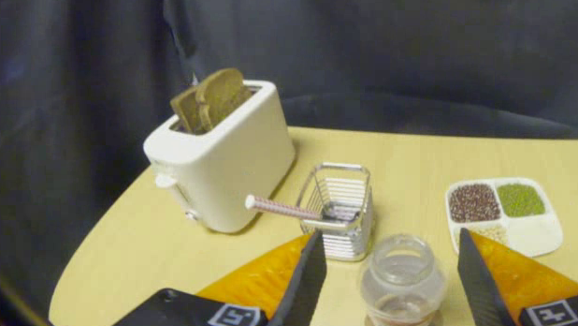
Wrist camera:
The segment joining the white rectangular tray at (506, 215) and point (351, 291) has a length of 21.9cm.
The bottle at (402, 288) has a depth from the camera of 17.8cm.
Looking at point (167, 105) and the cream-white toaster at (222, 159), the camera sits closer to the cream-white toaster at (222, 159).
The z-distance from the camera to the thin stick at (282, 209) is 28.7cm.
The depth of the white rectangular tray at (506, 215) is 30.5cm.
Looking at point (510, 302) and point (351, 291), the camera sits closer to point (510, 302).
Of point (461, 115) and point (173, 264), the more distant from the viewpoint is point (461, 115).
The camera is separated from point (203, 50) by 89.5cm.
